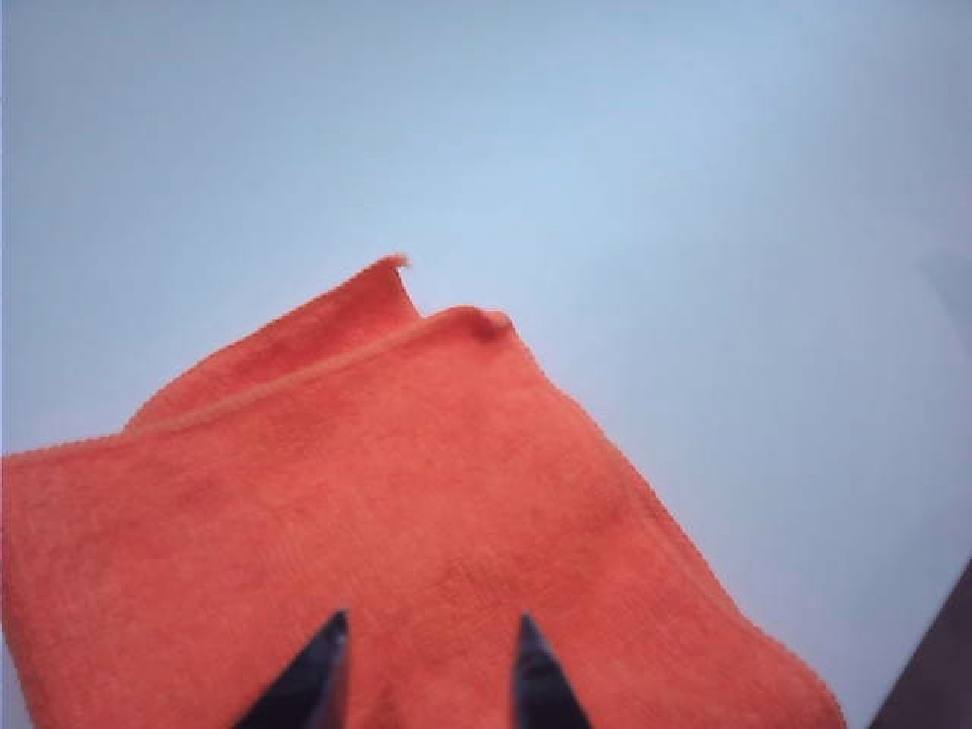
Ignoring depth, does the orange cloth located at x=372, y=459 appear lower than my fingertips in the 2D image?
Nope.

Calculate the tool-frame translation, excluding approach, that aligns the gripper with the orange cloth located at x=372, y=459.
Left 0.028 m; down 0.040 m.

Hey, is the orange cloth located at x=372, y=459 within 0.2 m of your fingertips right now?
Yep.

